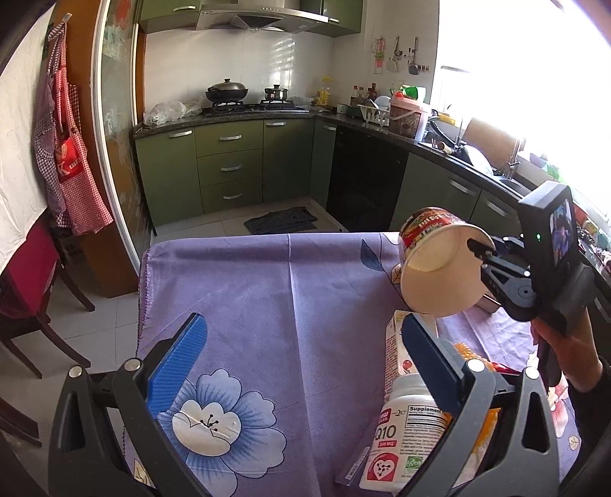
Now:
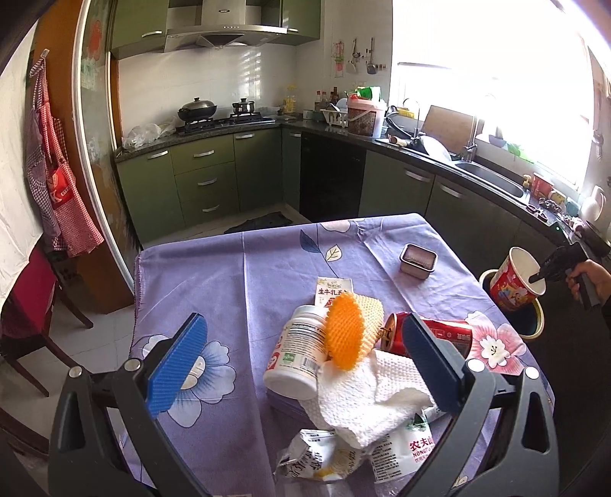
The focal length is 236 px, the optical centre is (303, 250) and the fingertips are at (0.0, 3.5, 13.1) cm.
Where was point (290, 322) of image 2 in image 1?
[405, 404]
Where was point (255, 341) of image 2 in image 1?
[312, 396]
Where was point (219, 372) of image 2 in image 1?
[261, 437]
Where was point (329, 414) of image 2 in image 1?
out of view
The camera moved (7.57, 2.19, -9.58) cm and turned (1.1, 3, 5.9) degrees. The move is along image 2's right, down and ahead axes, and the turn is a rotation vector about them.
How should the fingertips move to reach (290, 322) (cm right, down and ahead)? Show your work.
Match in image 1: (405, 404)
Lens distortion: too large to triangulate
Depth by eye ≈ 20.6 cm
Right of the camera ≈ -1.1 cm
Down from the camera ≈ 6.5 cm
Offset = (right, down, depth) − fingertips = (-1.1, 6.5, 20.6) − (0.0, 3.5, 13.1) = (-1.1, 3.0, 7.5) cm
If I closed now, would that point be between the fingertips? no
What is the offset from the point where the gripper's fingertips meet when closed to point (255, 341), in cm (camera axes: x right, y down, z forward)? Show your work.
Match in image 1: (312, 396)
Lens distortion: too large to triangulate
Depth by eye ≈ 28.9 cm
Right of the camera ≈ -6.3 cm
Down from the camera ≈ 11.9 cm
Offset = (right, down, depth) − fingertips = (-6.3, 11.9, 28.9) − (0.0, 3.5, 13.1) = (-6.3, 8.4, 15.8) cm
If I closed now, would that point be between the fingertips? no
